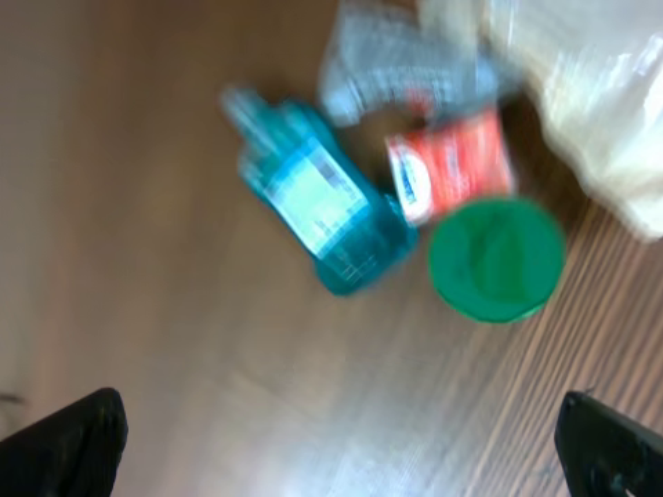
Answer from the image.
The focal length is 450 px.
If the gripper were to line up with the white label near (315, 198), would it shift left or right? Answer: left
How far forward of the tool tip is the white label near (315, 198), along the tool axis? Answer: 213 millimeters
